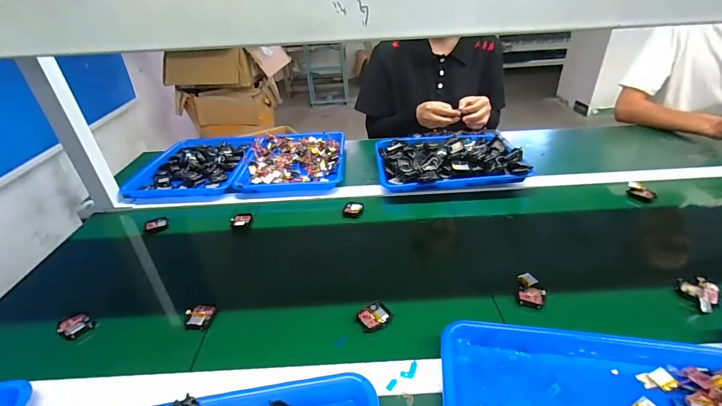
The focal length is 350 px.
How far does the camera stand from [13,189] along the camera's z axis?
3.833 feet

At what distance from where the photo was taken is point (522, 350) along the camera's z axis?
0.42 m

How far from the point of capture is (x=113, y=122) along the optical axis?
5.375ft

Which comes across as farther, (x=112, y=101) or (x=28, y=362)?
(x=112, y=101)

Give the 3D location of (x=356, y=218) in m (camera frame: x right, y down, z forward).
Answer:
(-0.010, 0.030, 0.700)

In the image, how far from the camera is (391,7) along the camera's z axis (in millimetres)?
234

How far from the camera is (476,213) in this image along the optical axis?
0.77 metres

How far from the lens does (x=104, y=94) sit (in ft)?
5.07

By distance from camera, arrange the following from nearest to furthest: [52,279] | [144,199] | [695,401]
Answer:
[695,401], [52,279], [144,199]

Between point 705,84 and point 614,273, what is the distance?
2.167 feet

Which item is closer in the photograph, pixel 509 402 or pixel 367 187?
pixel 509 402

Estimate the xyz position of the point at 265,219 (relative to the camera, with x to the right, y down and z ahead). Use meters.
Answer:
(-0.194, 0.033, 0.709)

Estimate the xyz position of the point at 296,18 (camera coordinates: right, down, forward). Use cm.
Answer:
(-4.3, -12.3, 23.4)

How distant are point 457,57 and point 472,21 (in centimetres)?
81.4

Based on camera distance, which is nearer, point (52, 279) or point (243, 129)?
point (52, 279)

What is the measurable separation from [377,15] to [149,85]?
202.5 centimetres

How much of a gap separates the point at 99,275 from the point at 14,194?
0.87m

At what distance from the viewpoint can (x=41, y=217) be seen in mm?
1281

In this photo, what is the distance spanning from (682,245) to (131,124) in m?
2.27

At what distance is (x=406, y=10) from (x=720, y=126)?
1023 millimetres

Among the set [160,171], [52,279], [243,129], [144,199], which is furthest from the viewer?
[243,129]

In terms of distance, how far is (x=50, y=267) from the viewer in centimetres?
62.3

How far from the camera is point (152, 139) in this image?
6.217 feet
